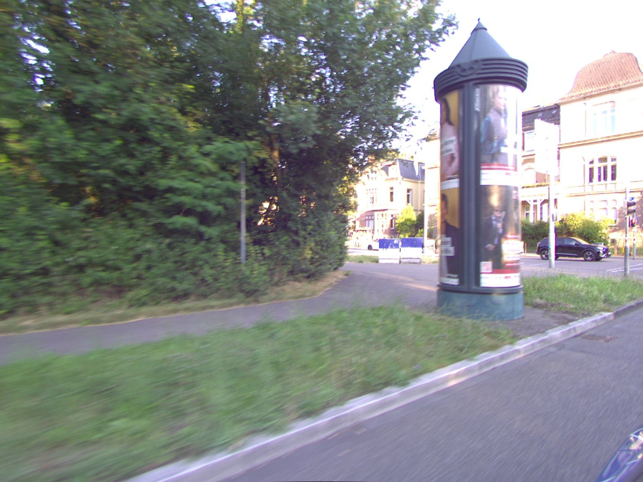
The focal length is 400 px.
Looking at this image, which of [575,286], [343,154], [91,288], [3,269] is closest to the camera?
[3,269]

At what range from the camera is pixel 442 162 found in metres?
7.48

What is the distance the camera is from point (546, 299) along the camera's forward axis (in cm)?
880

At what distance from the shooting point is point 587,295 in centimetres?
812

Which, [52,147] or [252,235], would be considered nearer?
[52,147]

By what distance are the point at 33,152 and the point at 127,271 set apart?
2.55 metres

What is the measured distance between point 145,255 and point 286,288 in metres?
3.30

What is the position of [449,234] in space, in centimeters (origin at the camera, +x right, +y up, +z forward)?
(235, 12, 730)

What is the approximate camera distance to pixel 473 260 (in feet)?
22.7

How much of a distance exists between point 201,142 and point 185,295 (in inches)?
126

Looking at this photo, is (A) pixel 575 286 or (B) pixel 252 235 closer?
(A) pixel 575 286

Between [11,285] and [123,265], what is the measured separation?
1.64 metres

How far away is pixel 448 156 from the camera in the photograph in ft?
24.0

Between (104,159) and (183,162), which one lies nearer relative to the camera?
(104,159)

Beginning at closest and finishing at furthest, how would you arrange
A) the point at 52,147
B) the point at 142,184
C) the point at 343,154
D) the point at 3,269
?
the point at 3,269
the point at 52,147
the point at 142,184
the point at 343,154

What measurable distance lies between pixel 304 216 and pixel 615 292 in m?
7.39

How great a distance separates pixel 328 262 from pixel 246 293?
5.38m

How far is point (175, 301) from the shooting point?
7.94 metres

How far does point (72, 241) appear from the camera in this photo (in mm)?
6938

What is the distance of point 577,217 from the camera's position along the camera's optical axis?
36.9 m

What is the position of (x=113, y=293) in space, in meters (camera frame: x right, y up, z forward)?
(-3.98, -0.97, 7.67)

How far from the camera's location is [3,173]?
6.35 meters

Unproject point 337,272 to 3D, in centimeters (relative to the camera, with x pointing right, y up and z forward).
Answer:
(57, -104, 1393)
